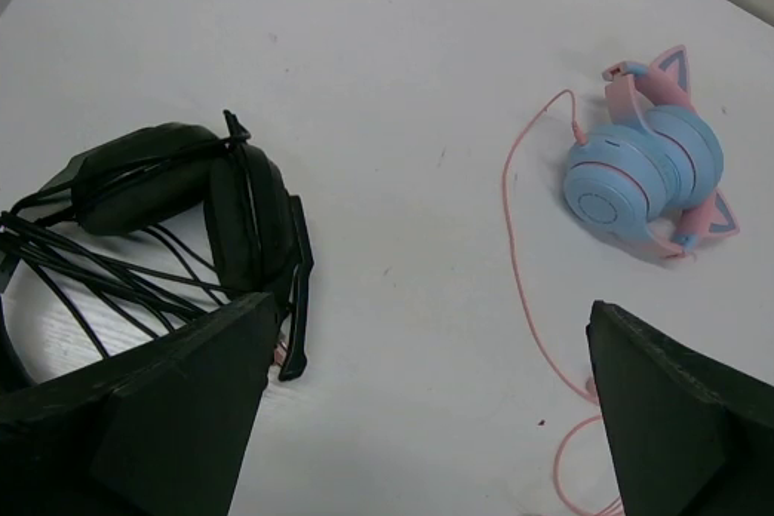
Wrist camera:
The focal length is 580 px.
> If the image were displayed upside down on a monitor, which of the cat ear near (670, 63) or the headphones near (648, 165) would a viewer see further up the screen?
The headphones.
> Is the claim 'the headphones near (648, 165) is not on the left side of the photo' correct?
Yes.
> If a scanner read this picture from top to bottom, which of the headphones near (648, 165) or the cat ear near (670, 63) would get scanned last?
The headphones.
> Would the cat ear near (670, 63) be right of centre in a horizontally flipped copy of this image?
No.
